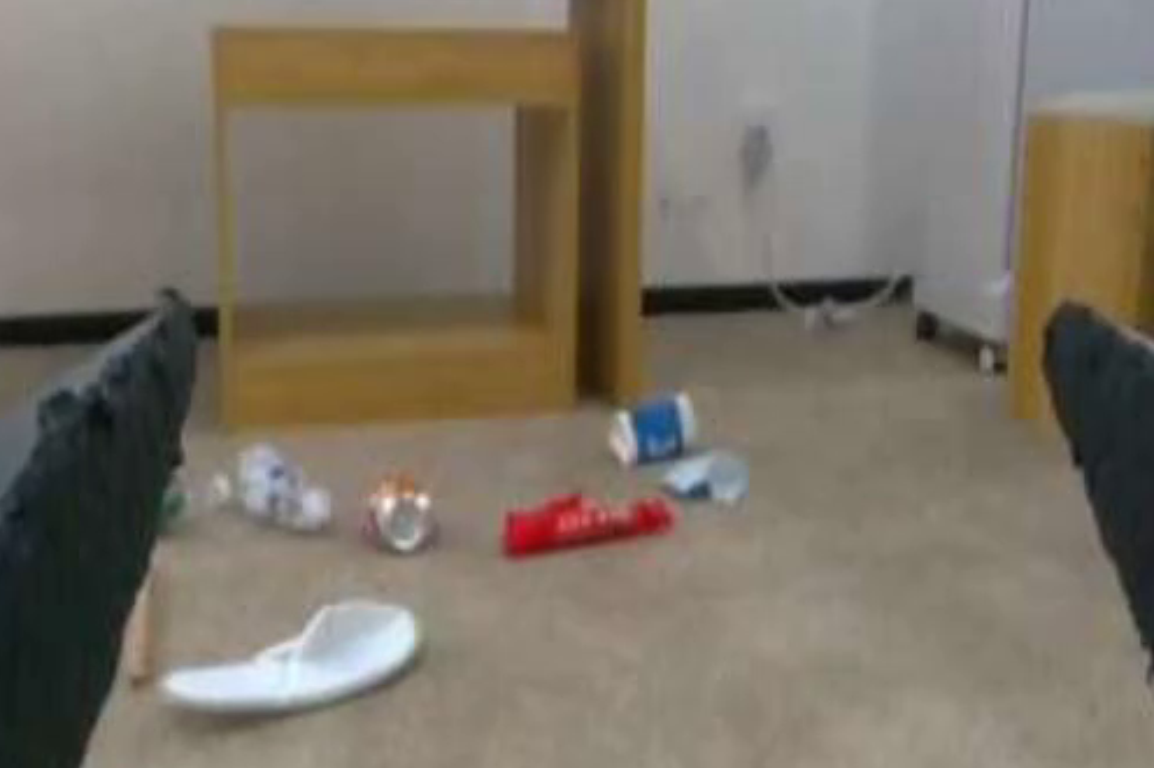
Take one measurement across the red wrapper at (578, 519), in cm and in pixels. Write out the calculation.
Actual size ≈ 21.4 cm
Edges: (503, 533), (666, 505)
Apparent size = √((666 − 503)² + (533 − 505)²) = 165 px
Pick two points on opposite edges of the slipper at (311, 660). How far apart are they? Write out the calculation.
Actual size ≈ 23.7 cm
Edges: (181, 706), (416, 623)
Apparent size = √((416 − 181)² + (706 − 623)²) = 249 px
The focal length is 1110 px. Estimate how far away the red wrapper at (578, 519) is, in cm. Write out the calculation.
Depth = focal length × actual size ÷ apparent size = 1110 × 21.4 ÷ 165 = 144.0 cm
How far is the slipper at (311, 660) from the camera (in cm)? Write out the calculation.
Depth = focal length × actual size ÷ apparent size = 1110 × 23.7 ÷ 249 = 105.7 cm
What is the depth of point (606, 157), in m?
1.864
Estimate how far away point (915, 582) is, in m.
1.305
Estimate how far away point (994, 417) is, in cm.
188.8
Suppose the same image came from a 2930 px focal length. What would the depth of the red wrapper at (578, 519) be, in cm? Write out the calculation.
Depth = focal length × actual size ÷ apparent size = 2930 × 21.4 ÷ 165 = 380.0 cm
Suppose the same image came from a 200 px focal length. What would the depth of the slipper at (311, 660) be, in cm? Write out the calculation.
Depth = focal length × actual size ÷ apparent size = 200 × 23.7 ÷ 249 = 19.0 cm
